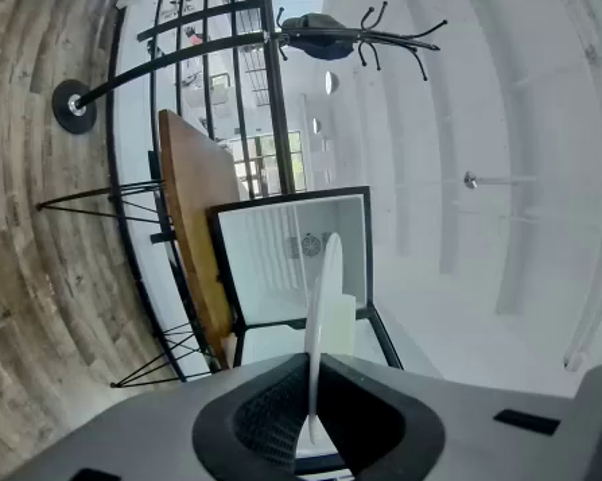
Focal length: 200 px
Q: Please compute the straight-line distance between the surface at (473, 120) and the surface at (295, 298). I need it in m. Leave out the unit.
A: 3.82
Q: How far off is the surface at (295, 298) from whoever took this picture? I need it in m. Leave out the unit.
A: 0.91
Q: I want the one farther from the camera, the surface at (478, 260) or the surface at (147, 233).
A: surface at (478, 260)
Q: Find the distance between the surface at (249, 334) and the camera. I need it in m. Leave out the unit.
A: 0.83
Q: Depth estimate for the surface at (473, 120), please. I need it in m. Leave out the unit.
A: 2.41
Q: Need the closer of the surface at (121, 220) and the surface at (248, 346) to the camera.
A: surface at (248, 346)
